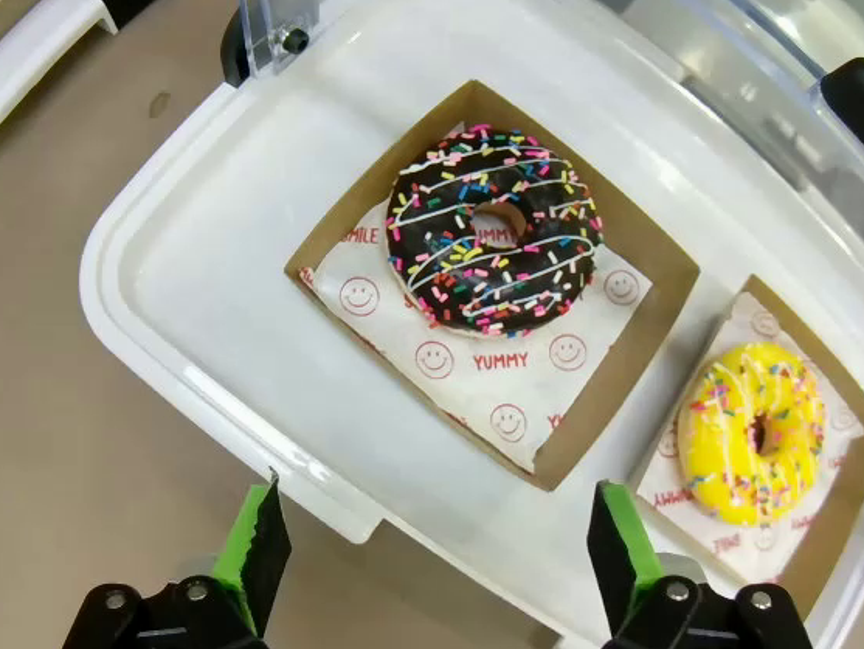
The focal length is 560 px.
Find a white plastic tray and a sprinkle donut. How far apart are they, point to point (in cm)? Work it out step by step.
White plastic tray: at (188, 294), depth: about 23.5 cm
Sprinkle donut: at (475, 286), depth: about 22.0 cm
Offset in the image plane: about 12.5 cm
Depth offset = 23.5 - 22.0 = 1.5 cm
Straight-line distance = sqrt(offset in the image plane^2 + depth offset^2) = sqrt(12.5^2 + 1.5^2) = 12.6 cm
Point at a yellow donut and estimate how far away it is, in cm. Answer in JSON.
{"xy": [751, 429], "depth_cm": 22.9}
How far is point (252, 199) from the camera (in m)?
0.247
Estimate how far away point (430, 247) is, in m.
0.221
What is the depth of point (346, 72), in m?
0.265
